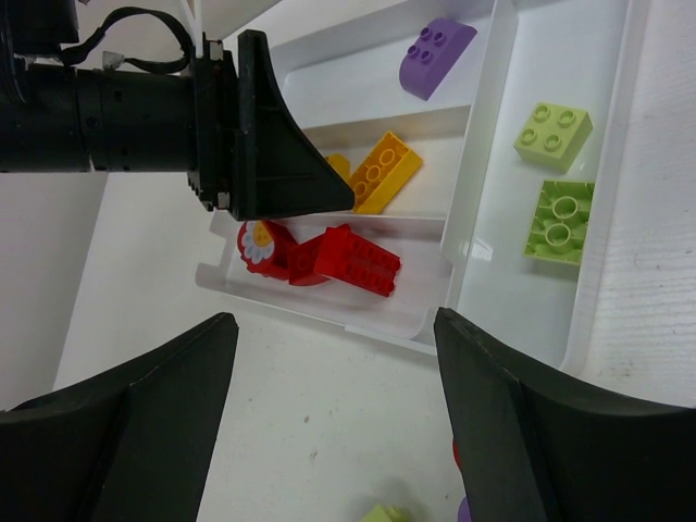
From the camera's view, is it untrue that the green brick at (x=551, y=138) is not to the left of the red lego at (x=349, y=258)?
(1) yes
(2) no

(2)

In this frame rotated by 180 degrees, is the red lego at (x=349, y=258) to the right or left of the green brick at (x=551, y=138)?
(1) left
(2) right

(2)

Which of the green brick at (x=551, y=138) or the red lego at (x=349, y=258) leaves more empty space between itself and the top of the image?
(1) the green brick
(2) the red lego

(2)

